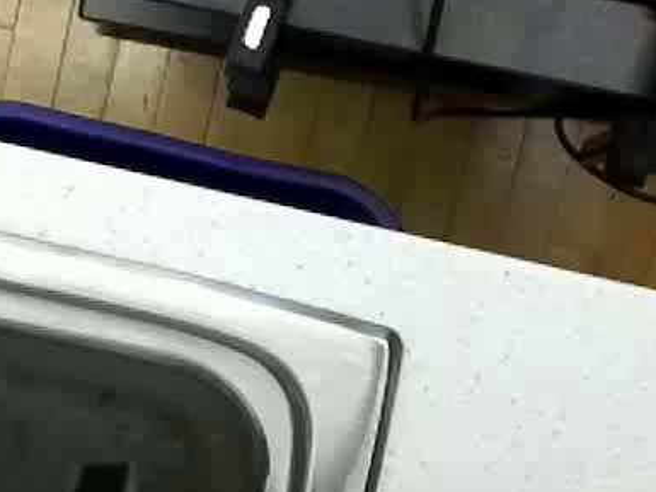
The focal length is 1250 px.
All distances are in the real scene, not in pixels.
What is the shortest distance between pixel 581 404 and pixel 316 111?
0.84m

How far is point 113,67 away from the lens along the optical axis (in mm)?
1388

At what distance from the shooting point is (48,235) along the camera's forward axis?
0.56 m

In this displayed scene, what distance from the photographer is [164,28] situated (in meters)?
1.25

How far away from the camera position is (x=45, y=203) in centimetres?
56.2

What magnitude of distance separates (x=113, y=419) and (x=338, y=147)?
75.0cm

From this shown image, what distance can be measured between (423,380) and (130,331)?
0.14 m

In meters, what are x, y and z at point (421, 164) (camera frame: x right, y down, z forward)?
(0.099, -0.087, 1.392)

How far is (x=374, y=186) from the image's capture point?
1396 mm

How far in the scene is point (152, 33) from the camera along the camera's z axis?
50.58 inches

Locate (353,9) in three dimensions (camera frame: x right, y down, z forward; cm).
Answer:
(1.1, -11.1, 60.9)

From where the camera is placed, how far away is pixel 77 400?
0.68 m

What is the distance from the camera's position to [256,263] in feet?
1.88

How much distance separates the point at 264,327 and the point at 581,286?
0.15 metres

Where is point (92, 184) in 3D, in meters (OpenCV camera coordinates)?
(-0.107, -0.028, 0.565)

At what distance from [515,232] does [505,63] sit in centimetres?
79.0

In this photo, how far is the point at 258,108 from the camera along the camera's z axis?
67.7 centimetres
